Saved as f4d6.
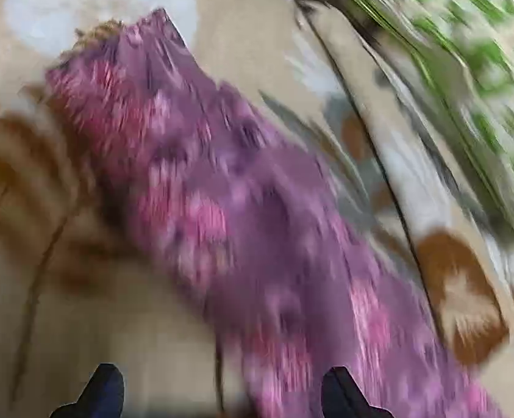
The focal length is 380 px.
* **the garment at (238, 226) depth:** 16 centimetres
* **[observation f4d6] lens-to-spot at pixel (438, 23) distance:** 25 centimetres
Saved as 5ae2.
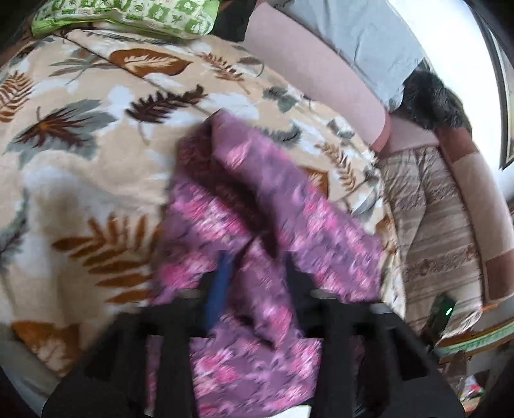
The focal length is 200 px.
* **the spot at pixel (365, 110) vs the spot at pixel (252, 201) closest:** the spot at pixel (252, 201)
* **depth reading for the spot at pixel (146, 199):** 18 centimetres
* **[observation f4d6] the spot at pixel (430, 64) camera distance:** 28 centimetres
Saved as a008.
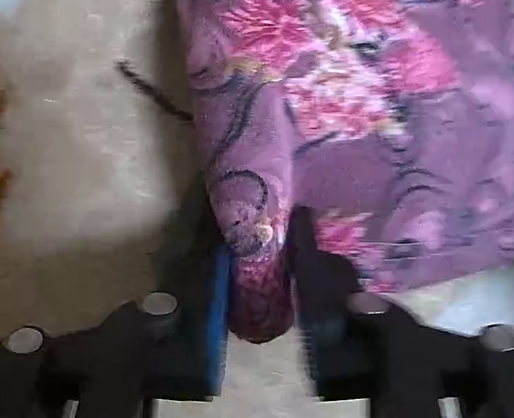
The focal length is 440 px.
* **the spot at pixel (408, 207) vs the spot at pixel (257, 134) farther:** the spot at pixel (408, 207)
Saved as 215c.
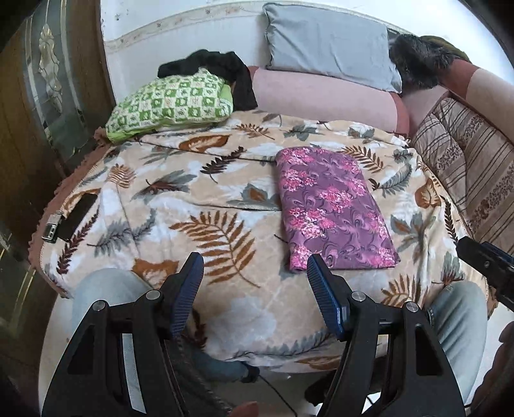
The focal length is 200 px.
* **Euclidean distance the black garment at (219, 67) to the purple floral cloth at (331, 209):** 71 centimetres
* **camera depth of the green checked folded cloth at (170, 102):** 56 centimetres
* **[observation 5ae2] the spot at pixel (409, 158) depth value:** 62 centimetres
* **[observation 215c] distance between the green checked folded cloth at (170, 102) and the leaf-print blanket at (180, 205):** 43 centimetres
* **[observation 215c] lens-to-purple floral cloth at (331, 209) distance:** 34 centimetres
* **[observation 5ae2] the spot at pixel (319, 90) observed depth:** 51 centimetres
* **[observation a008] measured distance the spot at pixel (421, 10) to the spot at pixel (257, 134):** 7 centimetres
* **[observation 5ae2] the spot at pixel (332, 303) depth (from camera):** 7 centimetres
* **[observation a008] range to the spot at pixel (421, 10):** 12 centimetres
